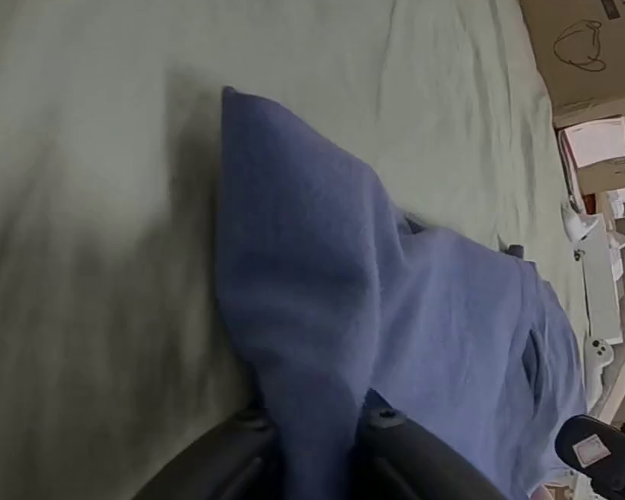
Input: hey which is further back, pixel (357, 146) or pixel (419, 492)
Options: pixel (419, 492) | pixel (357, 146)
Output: pixel (357, 146)
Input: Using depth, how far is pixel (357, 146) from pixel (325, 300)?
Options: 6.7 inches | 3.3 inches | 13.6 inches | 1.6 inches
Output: 3.3 inches
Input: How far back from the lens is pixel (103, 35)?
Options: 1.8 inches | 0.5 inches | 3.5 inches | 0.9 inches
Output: 3.5 inches
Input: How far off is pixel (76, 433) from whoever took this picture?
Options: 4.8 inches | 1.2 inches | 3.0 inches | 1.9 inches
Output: 3.0 inches
